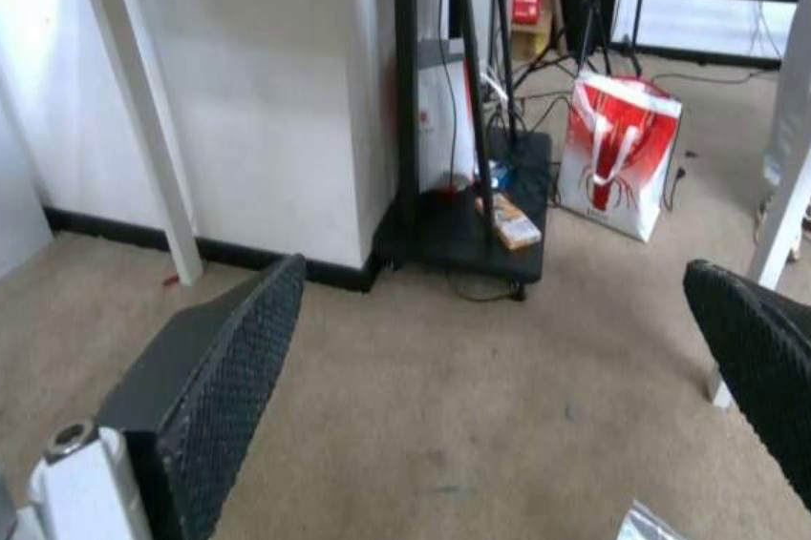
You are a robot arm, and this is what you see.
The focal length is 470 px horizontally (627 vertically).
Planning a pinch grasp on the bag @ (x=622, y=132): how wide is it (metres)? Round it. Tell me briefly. The width across the bag @ (x=622, y=132) works out to 0.3 metres.
